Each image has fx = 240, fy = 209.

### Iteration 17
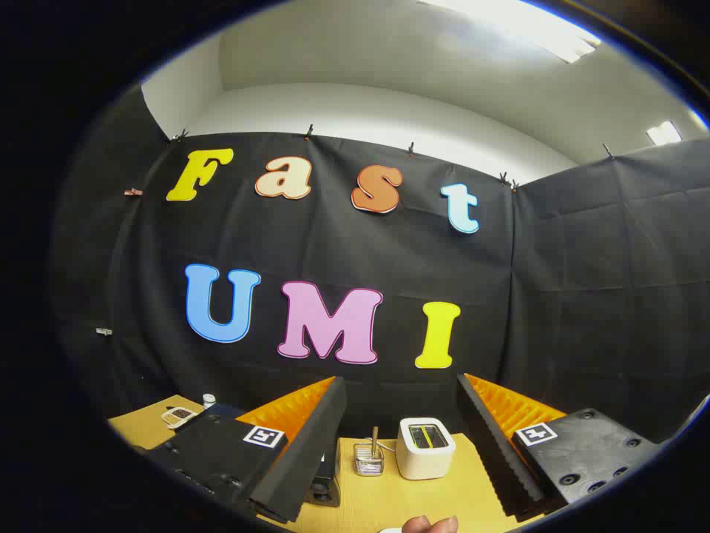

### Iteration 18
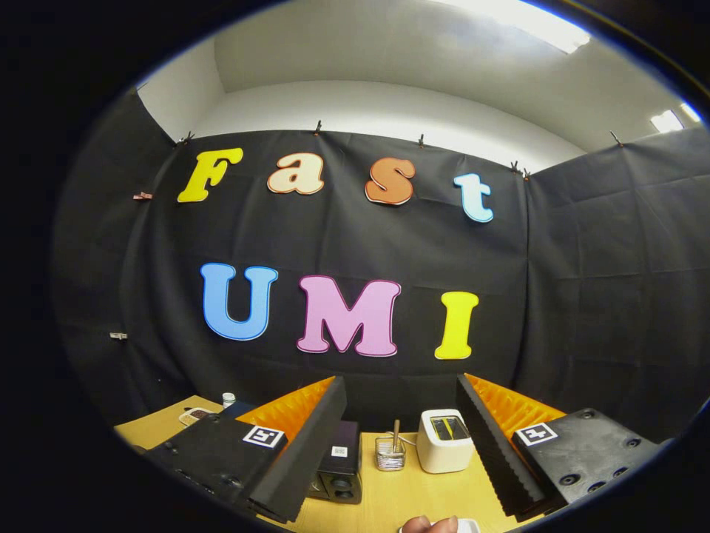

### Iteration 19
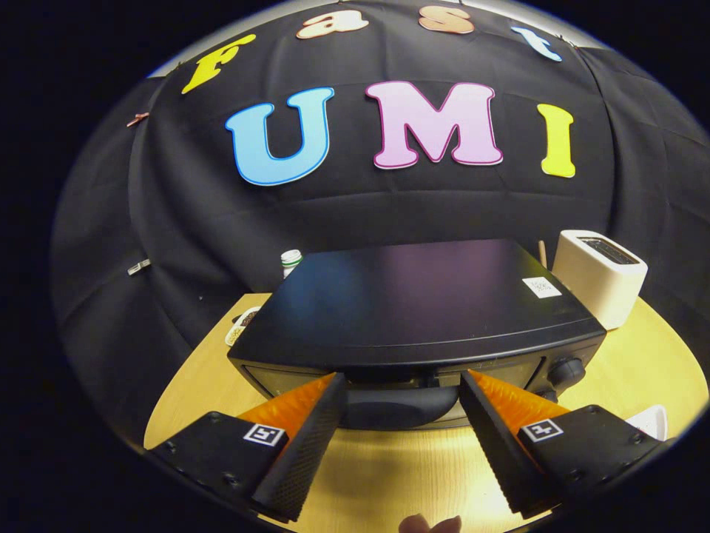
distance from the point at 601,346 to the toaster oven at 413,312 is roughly 402mm
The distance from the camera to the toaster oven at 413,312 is 191mm.
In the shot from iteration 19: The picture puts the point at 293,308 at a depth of 229mm.
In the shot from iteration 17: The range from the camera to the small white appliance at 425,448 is 406mm.
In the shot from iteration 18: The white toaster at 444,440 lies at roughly 401mm from the camera.
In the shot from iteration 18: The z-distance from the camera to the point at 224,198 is 939mm.
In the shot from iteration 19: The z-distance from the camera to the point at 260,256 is 784mm.
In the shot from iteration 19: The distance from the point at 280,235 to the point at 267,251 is 86mm.
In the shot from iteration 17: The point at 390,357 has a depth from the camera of 833mm.
